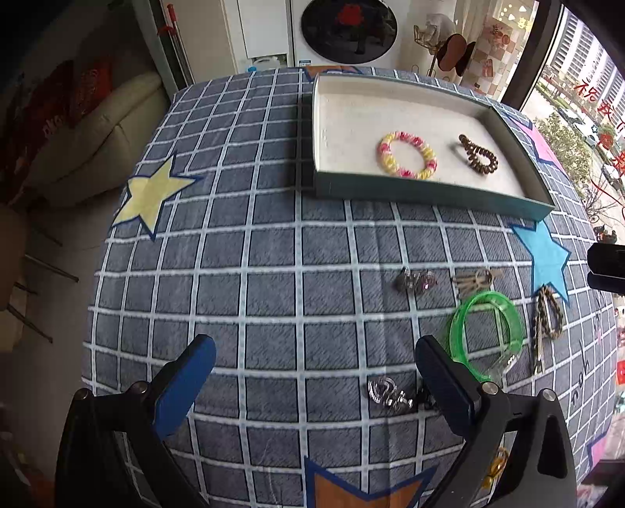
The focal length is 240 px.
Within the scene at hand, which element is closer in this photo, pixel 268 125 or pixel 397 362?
pixel 397 362

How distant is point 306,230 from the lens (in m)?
0.198

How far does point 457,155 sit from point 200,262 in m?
0.303

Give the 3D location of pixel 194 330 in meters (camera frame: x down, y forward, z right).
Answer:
(0.049, 0.168, -0.094)

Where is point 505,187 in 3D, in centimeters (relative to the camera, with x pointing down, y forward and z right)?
(-9.9, 21.7, 23.6)

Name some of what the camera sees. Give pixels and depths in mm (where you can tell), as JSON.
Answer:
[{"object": "sofa", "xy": [101, 136]}, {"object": "green bangle", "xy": [486, 336]}, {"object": "pink-and-yellow bead bracelet", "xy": [406, 160]}, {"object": "braided brown bracelet", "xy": [549, 316]}, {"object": "gold clip", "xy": [472, 281], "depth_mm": 176}, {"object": "brown coil hair tie", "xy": [478, 154]}]

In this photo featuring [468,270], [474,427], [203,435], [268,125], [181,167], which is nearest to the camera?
[474,427]

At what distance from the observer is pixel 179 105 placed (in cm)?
29.7

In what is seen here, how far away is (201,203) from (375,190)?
16.4 centimetres

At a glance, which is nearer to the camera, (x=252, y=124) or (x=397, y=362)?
(x=397, y=362)

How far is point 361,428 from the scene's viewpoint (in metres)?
0.139

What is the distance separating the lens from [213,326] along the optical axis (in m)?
0.170

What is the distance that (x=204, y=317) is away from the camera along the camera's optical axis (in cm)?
17.2

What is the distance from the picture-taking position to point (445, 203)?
201 mm

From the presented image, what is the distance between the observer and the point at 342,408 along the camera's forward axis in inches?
5.76

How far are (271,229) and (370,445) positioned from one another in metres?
0.188

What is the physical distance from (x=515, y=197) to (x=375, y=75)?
1.041ft

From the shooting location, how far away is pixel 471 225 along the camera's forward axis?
199 mm
